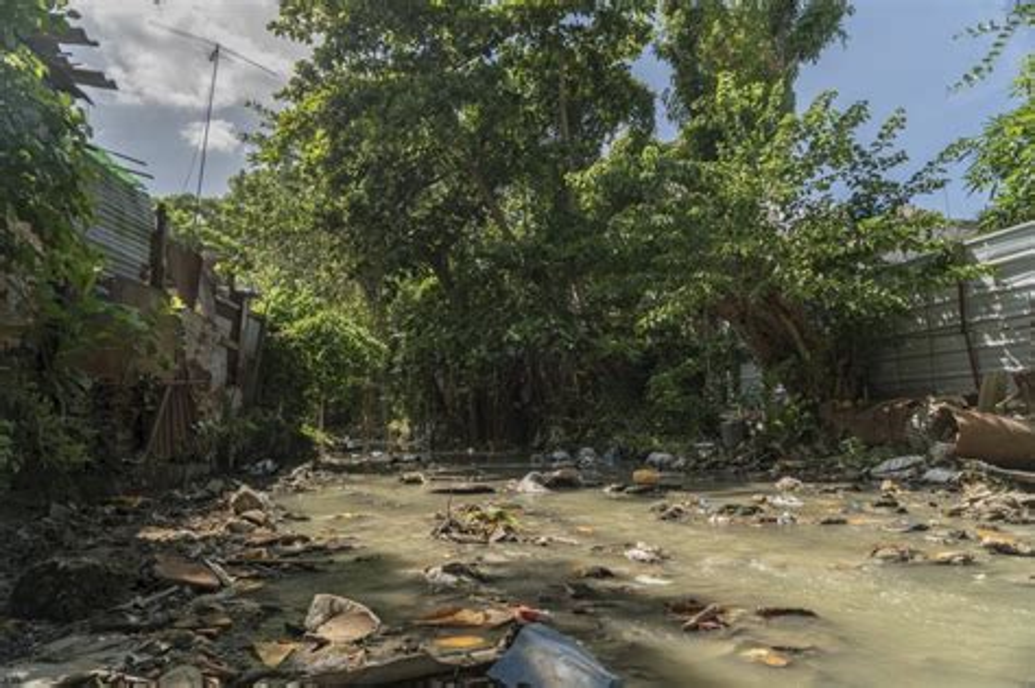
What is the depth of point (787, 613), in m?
3.678
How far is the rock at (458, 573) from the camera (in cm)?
448.0
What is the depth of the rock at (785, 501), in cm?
755.9
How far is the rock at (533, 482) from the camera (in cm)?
934.4
